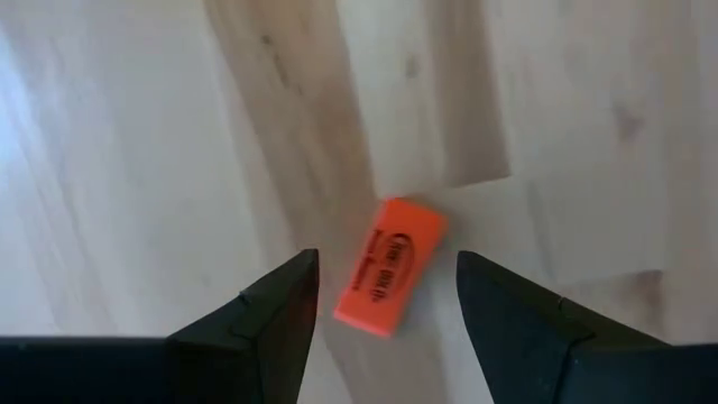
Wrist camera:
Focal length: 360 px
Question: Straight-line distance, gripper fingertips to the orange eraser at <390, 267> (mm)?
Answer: 10 mm.

